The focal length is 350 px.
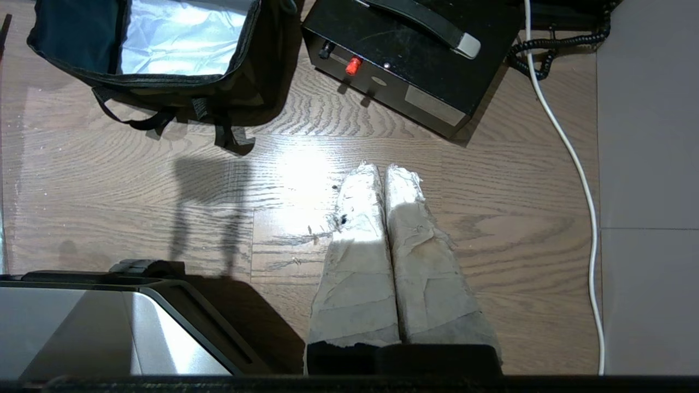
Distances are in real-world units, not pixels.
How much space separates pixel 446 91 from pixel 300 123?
274 millimetres

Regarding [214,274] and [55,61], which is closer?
[55,61]

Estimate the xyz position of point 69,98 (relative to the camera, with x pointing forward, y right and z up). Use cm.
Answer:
(65.5, -52.0, 18.7)

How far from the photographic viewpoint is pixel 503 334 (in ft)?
1.977

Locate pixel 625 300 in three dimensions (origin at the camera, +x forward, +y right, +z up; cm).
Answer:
(55.2, 44.7, -16.4)

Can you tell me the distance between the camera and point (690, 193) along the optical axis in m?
0.443

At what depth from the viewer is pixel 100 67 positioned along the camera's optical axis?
0.609 metres

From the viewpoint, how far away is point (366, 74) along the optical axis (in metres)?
0.547

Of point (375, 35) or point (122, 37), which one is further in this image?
point (122, 37)

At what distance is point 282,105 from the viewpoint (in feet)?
2.117

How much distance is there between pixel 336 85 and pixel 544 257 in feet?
1.575

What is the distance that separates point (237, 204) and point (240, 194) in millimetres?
20

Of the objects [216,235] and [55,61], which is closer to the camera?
[55,61]

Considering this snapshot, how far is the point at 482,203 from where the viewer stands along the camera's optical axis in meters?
0.617

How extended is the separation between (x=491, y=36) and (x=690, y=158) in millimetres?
302

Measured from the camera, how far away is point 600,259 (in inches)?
23.81

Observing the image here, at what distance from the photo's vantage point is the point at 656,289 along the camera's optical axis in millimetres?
492

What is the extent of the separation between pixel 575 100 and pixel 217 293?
731mm

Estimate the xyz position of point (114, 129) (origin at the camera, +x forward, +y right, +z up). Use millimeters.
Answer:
(649, -432, 128)

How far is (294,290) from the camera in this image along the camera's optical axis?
0.620 metres

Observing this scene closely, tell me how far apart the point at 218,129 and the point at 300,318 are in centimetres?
36.9
